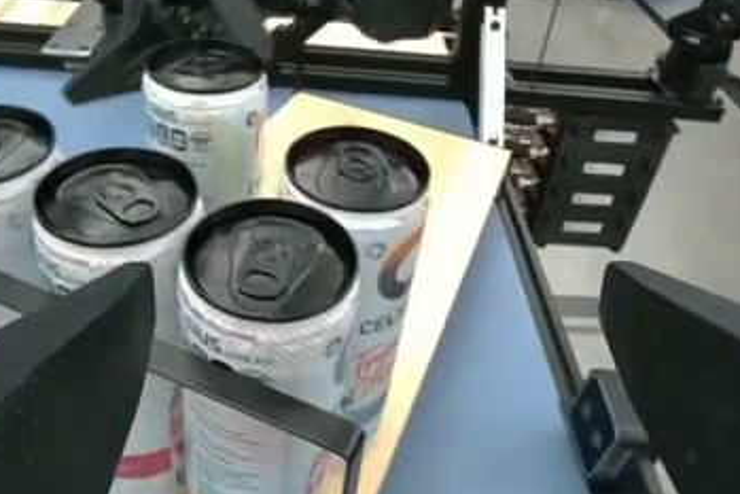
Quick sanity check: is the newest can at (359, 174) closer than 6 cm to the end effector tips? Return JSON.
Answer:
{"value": false}
